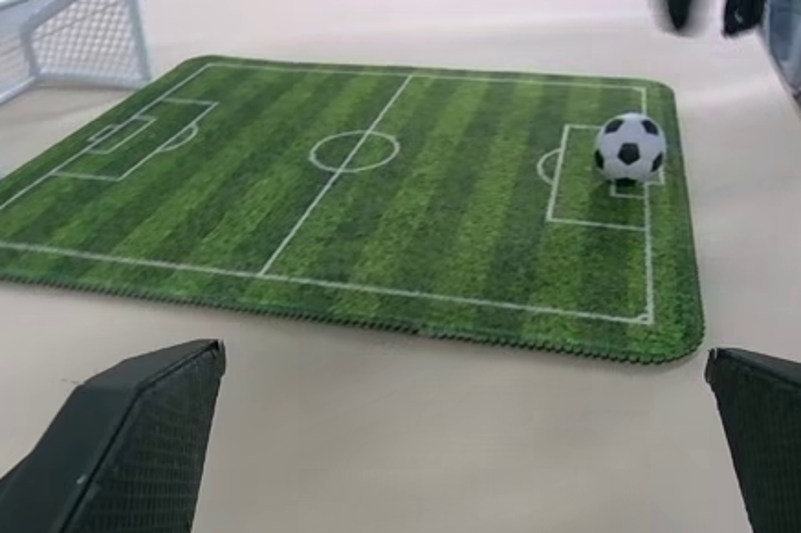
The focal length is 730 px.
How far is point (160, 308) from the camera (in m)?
0.193
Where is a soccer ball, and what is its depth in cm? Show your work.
Pixel: (629, 143)
Endpoints: (596, 147), (666, 147)
Span in pixels = 666 - 596 = 70 px
Actual span ~ 2.1 cm
Depth = focal length * actual span / span in pixels = 730 * 2.1 / 70 = 21.9 cm
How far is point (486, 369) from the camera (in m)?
0.168
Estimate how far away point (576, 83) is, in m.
0.315
